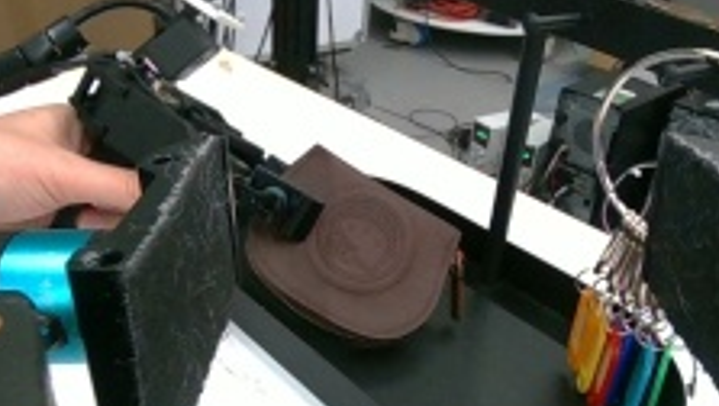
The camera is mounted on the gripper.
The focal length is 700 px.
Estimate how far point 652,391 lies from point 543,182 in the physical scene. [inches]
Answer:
56 in
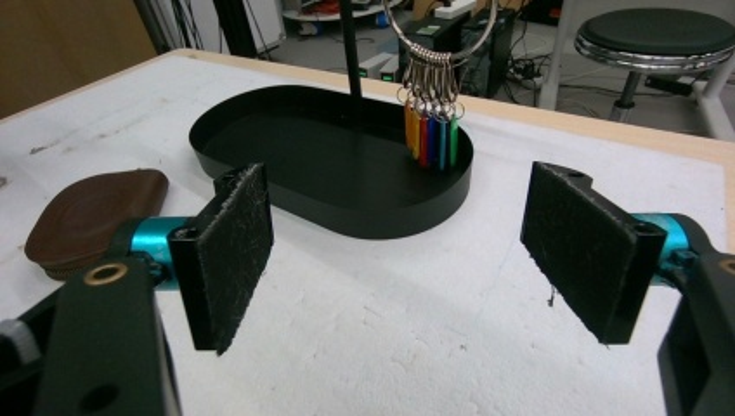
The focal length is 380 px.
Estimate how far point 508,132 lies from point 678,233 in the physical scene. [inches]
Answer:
13 in
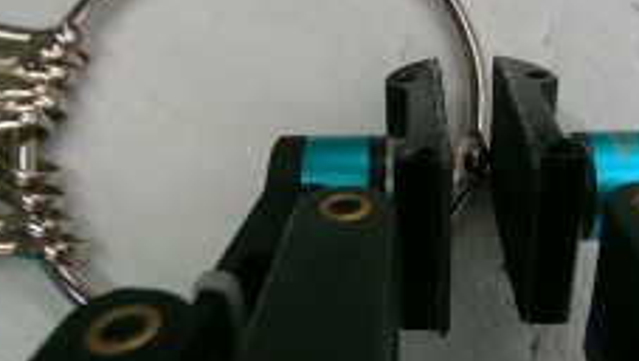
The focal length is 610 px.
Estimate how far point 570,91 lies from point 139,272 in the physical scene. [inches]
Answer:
3 in
